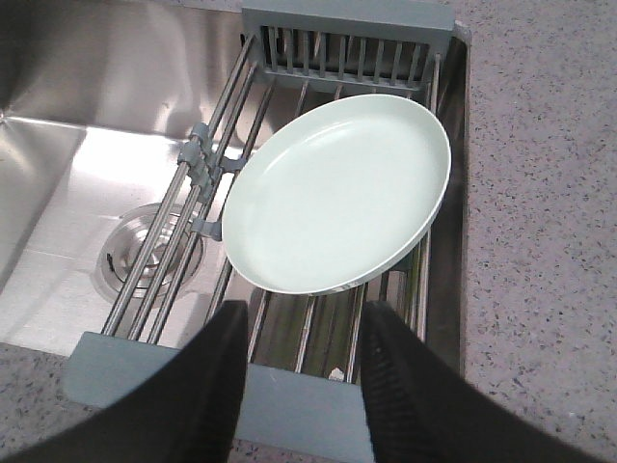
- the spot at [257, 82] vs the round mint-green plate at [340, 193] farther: The spot at [257, 82]
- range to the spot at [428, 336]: 274 mm
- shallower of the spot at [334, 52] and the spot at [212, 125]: The spot at [212, 125]
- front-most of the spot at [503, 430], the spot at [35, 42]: The spot at [503, 430]
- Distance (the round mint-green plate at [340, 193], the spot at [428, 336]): 130 mm
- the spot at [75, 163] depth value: 588 mm
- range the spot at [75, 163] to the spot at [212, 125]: 288 mm
